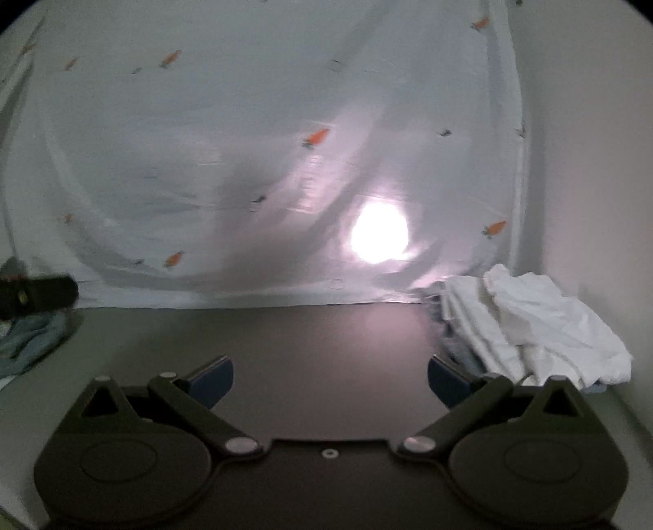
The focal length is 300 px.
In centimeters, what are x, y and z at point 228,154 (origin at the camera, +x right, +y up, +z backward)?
(-24.6, 30.8, -64.0)

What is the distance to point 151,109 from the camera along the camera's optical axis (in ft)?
1.945

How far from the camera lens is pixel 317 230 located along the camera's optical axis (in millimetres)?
705

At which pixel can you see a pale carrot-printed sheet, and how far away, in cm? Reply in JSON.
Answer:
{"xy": [245, 143], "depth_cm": 63.3}

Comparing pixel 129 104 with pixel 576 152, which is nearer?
pixel 576 152

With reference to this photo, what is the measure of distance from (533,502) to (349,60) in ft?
2.524

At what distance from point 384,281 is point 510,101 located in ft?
1.974

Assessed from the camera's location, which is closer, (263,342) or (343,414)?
(343,414)

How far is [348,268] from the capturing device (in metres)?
0.749

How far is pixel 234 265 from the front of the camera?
73.3cm

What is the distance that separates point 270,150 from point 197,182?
0.199 metres

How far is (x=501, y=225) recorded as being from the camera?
26.19 inches

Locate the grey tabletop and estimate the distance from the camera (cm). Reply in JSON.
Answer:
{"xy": [327, 338], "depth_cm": 62.6}

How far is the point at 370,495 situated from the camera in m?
0.043

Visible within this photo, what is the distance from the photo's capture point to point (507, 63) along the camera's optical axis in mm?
535

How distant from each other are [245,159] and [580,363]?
760mm

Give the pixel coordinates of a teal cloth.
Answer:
(29, 338)

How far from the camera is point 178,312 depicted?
76.0 centimetres

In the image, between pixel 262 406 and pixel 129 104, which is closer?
pixel 262 406

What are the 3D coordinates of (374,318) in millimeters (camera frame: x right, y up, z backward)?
(99, -79, -698)
